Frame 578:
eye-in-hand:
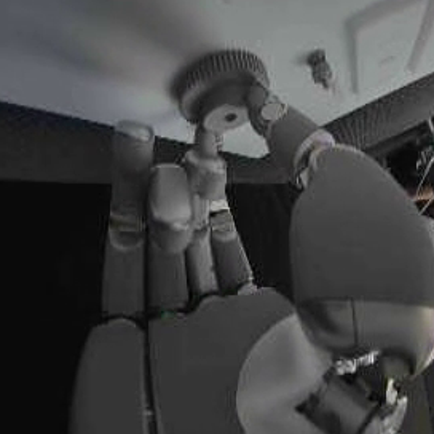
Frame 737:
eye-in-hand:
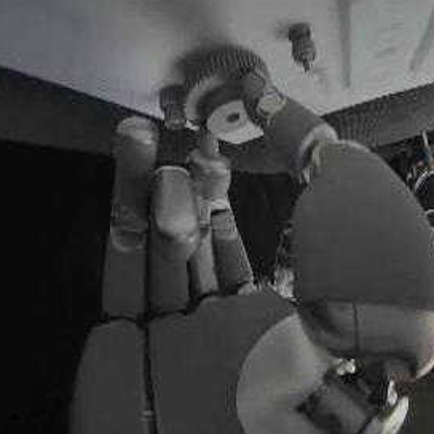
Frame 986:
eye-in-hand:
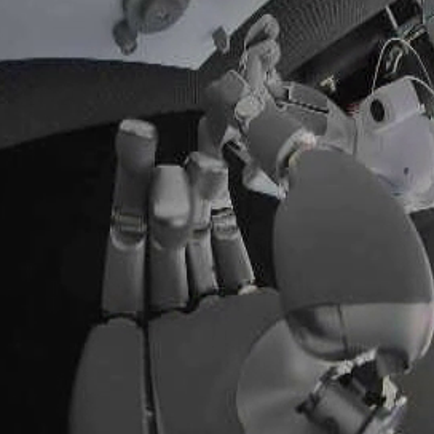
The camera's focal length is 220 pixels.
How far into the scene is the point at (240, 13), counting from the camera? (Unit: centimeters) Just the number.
22
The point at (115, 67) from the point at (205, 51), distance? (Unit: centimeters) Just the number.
13
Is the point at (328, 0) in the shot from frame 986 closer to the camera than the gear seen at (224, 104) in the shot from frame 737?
No.
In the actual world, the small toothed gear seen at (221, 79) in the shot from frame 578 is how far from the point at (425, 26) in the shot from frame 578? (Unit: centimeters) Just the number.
15
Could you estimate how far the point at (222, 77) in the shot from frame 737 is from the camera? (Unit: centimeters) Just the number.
11
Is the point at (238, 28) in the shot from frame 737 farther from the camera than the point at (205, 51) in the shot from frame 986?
No.
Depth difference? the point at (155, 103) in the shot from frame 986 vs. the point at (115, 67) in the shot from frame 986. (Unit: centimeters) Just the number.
14
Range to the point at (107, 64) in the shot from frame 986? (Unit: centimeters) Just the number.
20
